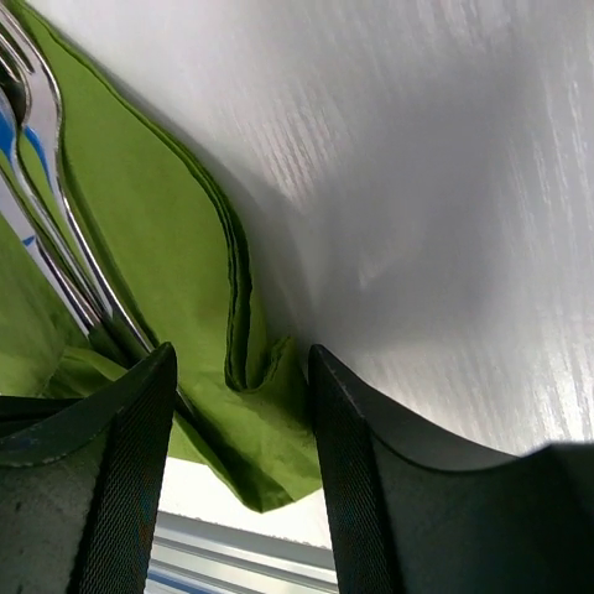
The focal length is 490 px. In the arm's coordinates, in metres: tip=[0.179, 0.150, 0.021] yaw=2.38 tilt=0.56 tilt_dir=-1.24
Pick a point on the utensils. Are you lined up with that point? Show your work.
Utensils: pixel (12, 149)
Where the gripper would land: (240, 354)
Error right in the image: about -0.087 m
Error up in the image: about 0.049 m
Image right, in the arm's axes = (cos(yaw), sin(yaw)) = (cos(2.38), sin(2.38)) = (-0.724, 0.690)
Image up, in the arm's axes = (-sin(yaw), cos(yaw)) = (-0.690, -0.724)
Move = error right * image right + error up * image up = -0.087 * (-0.724, 0.690) + 0.049 * (-0.690, -0.724) = (0.029, -0.096) m
Target = tip + move = (0.179, 0.150) + (0.029, -0.096) = (0.208, 0.054) m
Distance to move = sqrt(0.029^2 + (-0.096)^2) = 0.100 m
Lined up (within 0.02 m)? 0.100 >= 0.02, so no
